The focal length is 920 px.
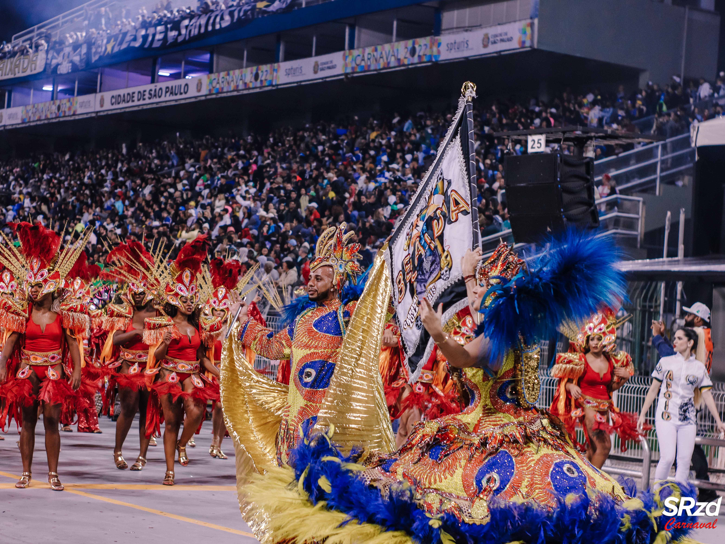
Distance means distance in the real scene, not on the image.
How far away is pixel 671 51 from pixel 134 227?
1343 cm

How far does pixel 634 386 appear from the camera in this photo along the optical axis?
10.1m

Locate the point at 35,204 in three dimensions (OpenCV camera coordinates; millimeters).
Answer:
(-10274, -2107, 28740)

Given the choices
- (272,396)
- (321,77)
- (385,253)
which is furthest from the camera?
(321,77)

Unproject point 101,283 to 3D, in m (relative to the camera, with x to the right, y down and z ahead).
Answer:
(-4.16, 0.19, 14.60)

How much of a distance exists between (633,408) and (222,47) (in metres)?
22.2

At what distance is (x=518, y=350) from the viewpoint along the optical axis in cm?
398

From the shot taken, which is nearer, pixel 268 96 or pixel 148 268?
pixel 148 268

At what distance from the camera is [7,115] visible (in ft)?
111

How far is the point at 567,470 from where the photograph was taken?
359 cm

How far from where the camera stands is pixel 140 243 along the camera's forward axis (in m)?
9.81

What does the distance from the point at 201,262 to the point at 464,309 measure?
2.54 metres

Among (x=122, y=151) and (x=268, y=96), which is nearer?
(x=268, y=96)

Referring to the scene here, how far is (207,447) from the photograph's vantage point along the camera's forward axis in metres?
11.4

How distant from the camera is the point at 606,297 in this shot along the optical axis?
399cm

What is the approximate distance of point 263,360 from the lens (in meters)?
14.6

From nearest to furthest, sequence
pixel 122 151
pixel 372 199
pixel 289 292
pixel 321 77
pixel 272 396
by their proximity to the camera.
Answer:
pixel 272 396 < pixel 289 292 < pixel 372 199 < pixel 321 77 < pixel 122 151

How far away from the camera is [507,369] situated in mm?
3948

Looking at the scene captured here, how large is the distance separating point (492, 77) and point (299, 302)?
16955mm

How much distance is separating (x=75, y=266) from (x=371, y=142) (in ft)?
43.8

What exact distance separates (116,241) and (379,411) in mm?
19100

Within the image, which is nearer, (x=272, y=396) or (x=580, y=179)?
(x=272, y=396)

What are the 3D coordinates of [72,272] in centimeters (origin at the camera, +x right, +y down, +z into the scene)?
(-270, 1, 854)
